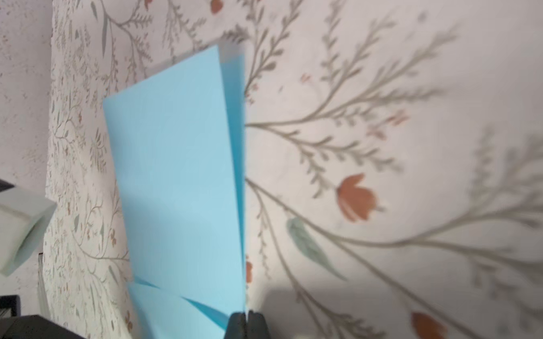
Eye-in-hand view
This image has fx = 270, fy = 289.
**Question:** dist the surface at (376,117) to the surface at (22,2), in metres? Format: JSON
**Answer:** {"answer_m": 0.679}

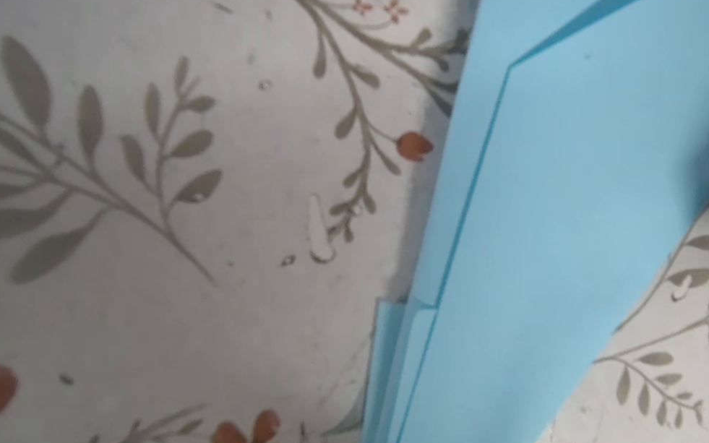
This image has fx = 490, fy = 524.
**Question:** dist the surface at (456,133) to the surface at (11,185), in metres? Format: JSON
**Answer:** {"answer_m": 0.069}

